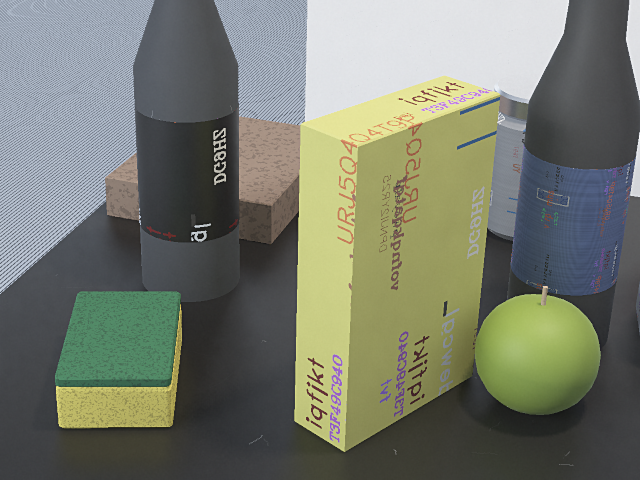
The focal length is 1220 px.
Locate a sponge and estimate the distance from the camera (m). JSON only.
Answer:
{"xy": [120, 360], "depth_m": 0.612}

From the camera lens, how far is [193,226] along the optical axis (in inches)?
27.82

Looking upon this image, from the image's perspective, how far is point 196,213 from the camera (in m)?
0.703

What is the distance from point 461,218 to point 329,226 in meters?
0.081

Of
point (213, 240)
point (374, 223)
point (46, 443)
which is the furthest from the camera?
point (213, 240)

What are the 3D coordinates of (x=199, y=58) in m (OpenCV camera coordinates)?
(-0.066, -0.100, 0.667)

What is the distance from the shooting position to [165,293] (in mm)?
674

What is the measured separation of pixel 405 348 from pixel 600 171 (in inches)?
5.50

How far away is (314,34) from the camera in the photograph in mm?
1286

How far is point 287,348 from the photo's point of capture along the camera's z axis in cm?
68.5

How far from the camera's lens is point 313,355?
0.594 m

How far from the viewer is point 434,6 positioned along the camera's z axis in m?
1.233

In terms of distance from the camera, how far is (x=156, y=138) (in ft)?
2.249

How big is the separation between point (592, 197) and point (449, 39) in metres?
0.630

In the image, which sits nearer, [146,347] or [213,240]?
[146,347]

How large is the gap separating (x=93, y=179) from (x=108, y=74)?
0.752 meters

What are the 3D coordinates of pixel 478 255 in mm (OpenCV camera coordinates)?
(82, 8, 626)

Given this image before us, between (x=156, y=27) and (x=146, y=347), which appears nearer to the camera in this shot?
(x=146, y=347)
